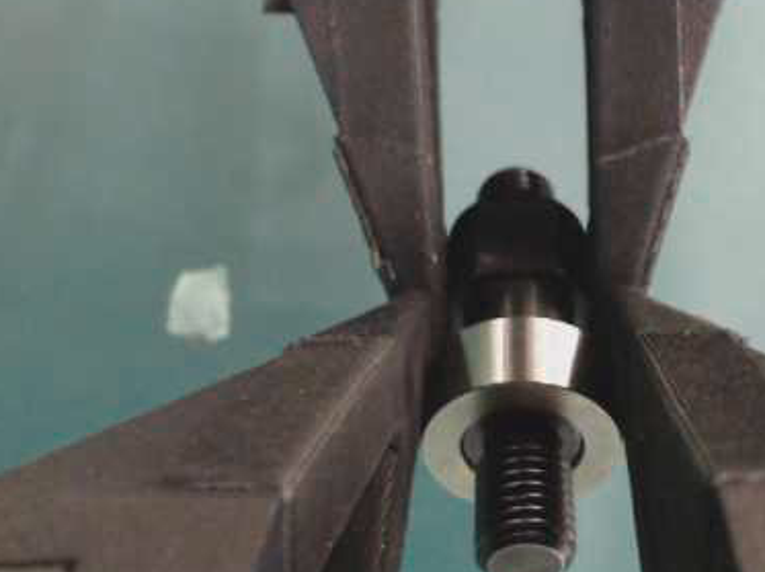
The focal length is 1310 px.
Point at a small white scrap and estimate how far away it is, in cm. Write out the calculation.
Location: (202, 294)
Edges: (169, 303), (230, 303)
Size in pixels = 230 − 169 = 61 px
True size ≈ 1.2 cm
Depth = focal length × true size / size in pixels = 1310 × 1.2 / 61 = 25.8 cm
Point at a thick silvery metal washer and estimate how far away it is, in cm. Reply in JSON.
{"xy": [521, 361], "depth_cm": 15.5}
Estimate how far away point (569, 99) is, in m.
0.308
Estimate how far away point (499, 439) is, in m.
0.154
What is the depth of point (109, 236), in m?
0.265
